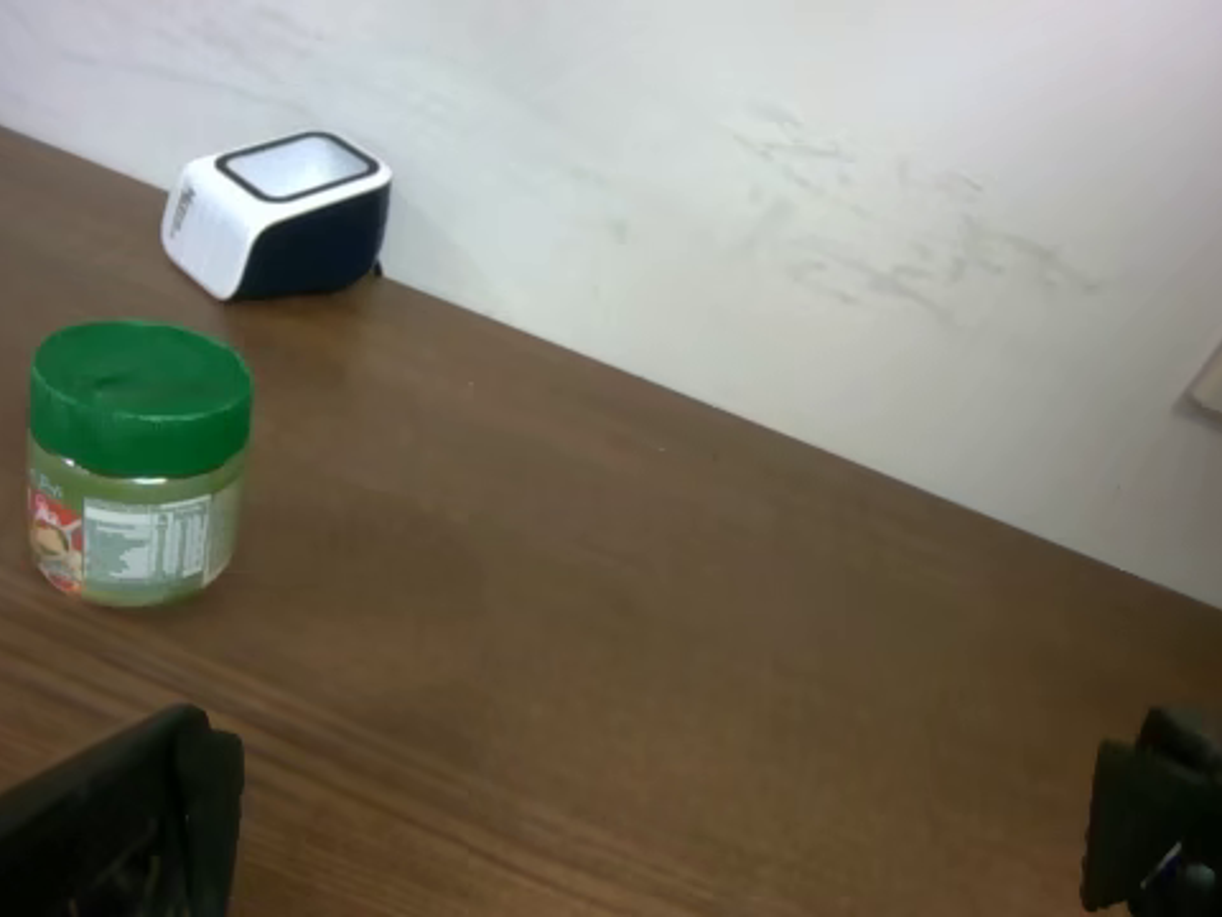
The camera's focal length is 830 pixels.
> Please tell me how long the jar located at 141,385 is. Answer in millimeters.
100 millimeters.
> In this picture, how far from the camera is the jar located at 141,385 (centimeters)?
26.7 centimeters.
